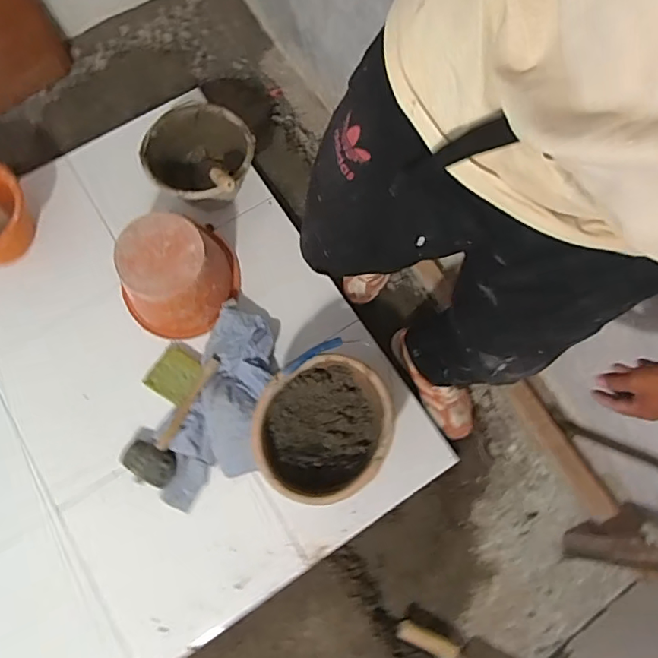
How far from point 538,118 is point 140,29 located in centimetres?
167.9

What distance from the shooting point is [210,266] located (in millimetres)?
1126

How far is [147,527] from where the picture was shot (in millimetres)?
1145

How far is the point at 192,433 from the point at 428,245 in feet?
2.479

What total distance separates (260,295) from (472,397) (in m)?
0.578

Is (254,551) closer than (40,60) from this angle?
Yes

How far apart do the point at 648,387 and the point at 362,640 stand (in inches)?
32.02

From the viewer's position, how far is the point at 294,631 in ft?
3.556

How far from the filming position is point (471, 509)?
120.4 centimetres

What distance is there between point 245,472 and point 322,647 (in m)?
0.389

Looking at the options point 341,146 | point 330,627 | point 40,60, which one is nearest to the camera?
point 341,146

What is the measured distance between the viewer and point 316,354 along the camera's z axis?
1041mm

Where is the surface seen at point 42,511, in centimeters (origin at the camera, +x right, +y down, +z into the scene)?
(-63.2, 40.3, 114.2)

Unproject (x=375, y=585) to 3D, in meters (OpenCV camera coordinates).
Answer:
(0.104, 0.568, 1.146)

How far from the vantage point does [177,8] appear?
63.82 inches

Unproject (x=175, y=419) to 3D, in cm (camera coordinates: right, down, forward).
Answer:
(-34.3, 20.2, 115.9)

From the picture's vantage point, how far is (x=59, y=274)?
4.420 ft

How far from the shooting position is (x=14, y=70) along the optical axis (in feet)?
4.901

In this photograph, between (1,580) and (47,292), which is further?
(47,292)

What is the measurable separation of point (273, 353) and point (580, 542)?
799mm

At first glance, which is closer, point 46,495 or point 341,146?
point 341,146

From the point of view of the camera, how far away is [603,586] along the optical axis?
3.884ft

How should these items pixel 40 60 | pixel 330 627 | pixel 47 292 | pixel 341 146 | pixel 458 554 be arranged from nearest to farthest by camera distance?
pixel 341 146
pixel 330 627
pixel 458 554
pixel 47 292
pixel 40 60
